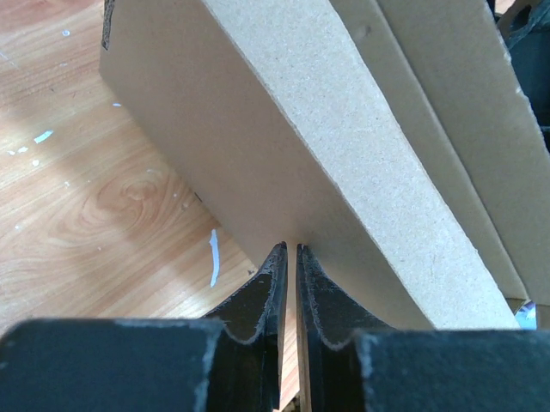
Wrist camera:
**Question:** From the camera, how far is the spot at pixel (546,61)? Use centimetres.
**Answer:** The spot at pixel (546,61) sits about 12.8 centimetres away.

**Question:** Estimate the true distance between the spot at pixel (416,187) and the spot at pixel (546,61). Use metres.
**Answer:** About 0.072 metres.

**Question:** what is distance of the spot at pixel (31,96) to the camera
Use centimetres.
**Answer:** Close to 18.2 centimetres.

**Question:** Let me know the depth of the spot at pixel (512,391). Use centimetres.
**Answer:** About 3.0 centimetres from the camera.

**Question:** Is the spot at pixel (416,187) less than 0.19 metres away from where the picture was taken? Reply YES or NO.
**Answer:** YES

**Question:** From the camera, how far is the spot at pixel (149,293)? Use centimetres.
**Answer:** Maybe 20.4 centimetres.

